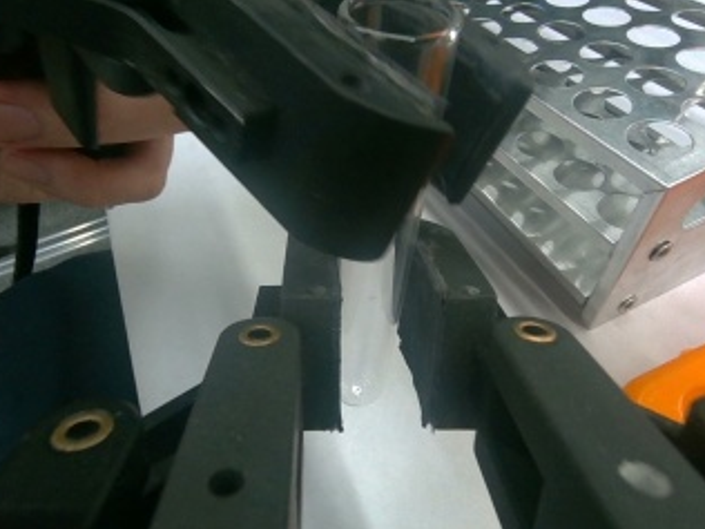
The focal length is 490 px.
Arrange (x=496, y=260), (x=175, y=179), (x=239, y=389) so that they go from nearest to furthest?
(x=239, y=389) < (x=496, y=260) < (x=175, y=179)

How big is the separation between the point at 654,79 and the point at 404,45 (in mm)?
147

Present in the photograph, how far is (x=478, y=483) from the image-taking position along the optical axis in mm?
160

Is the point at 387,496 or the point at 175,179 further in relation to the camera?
the point at 175,179

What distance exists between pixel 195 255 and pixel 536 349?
19.6cm

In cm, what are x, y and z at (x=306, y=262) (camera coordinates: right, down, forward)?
(-0.8, 0.0, 8.7)

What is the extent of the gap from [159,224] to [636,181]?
0.705ft

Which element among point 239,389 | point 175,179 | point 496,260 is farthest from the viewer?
point 175,179

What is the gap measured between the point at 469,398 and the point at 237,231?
184 millimetres

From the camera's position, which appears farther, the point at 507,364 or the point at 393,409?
the point at 393,409

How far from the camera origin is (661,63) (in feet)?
0.586

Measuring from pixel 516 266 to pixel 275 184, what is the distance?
179 millimetres

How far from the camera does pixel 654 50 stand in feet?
0.606

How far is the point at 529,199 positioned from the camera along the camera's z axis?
19.9cm

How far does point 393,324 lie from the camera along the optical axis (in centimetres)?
10.0

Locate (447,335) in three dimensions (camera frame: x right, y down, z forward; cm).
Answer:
(1.5, 1.2, 7.9)

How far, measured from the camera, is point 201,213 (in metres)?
0.255

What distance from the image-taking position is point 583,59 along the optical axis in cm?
18.5

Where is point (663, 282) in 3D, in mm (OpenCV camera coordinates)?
(121, 7, 194)

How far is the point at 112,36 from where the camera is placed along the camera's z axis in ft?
0.204

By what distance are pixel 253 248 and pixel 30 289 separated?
0.151 meters

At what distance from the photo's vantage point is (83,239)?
120.2cm

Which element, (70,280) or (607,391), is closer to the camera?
(607,391)
